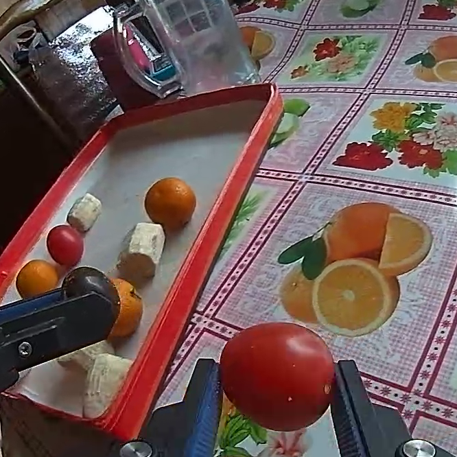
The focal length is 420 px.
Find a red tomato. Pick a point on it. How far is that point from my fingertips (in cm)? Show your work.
Where the fingertips would meet: pixel (275, 379), depth ≈ 12.9 cm
Red tomato: pixel (275, 367), depth ≈ 10.8 cm
Forward = object depth - fingertip depth = 10.8 - 12.9 = -2.1 cm
Right of the fingertips ≈ 0.0 cm
Down from the fingertips ≈ -0.9 cm
Total distance = sqrt(forward^2 + right^2 + down^2) = sqrt((-2.1)^2 + 0.0^2 + (-0.9)^2) = 2.3 cm
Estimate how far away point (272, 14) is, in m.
0.459
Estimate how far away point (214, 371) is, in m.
0.114
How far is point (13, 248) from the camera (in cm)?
32.2
